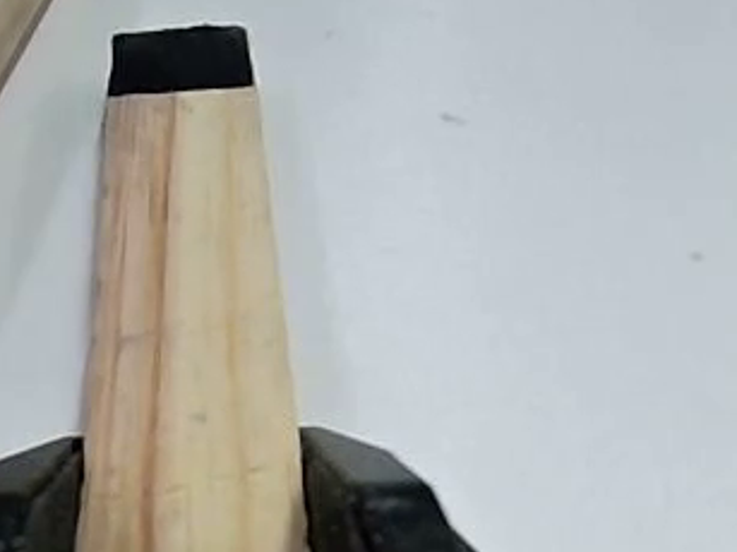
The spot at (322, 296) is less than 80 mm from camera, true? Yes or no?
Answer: No
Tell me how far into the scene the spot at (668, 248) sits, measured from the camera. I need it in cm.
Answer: 13.4 cm
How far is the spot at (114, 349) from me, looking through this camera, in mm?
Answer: 99 mm
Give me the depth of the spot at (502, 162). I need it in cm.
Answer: 14.2 cm
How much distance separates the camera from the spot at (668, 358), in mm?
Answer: 120 mm
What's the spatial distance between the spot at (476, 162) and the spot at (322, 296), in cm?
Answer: 4.1 cm
